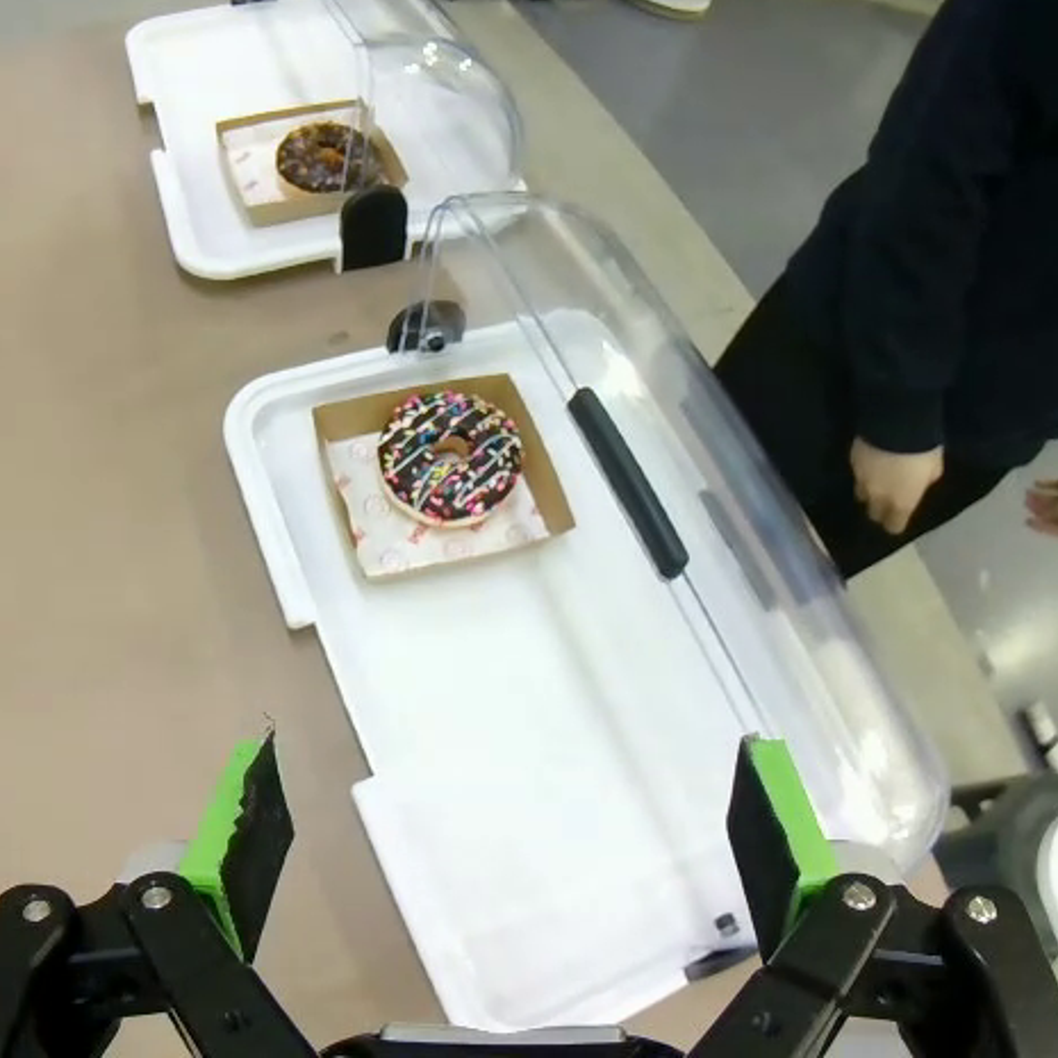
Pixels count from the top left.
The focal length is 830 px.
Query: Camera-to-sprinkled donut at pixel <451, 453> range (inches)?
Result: ~21.2 in
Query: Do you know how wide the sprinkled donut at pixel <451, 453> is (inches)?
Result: ~3.5 in
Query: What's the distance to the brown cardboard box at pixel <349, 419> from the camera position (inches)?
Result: ~21.3 in
